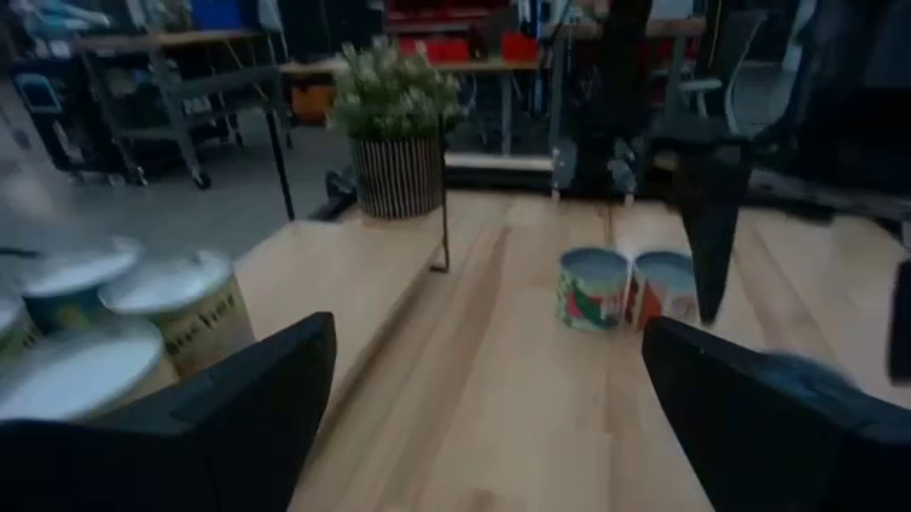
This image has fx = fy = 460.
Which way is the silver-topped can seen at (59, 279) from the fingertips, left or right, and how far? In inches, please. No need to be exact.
9 inches left
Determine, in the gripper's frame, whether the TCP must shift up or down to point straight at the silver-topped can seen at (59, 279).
Down
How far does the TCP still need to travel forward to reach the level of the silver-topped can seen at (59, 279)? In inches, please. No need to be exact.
Around 6 inches
